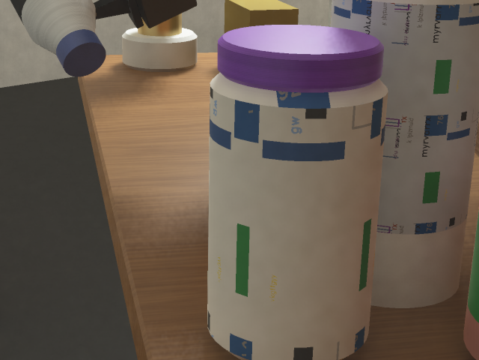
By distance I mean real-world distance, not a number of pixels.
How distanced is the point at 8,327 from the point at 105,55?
4.991 ft

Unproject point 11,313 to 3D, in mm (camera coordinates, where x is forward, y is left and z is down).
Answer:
(2048, 527, 309)

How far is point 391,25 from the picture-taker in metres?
0.397

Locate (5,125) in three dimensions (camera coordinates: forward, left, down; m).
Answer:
(3.481, 0.920, -0.213)

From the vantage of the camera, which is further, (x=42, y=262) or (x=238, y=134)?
(x=42, y=262)

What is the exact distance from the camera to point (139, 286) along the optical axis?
0.459 metres

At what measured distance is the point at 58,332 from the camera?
1.972m

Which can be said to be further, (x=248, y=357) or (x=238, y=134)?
(x=248, y=357)

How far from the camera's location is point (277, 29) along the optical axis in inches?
15.17

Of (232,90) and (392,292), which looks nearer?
(232,90)

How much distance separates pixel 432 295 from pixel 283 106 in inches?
6.18

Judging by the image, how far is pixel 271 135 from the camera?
345 millimetres

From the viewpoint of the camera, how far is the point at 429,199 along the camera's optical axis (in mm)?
424

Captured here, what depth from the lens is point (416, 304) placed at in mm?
443

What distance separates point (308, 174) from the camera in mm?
348

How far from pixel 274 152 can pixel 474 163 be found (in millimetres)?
353

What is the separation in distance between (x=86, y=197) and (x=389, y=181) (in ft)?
7.888
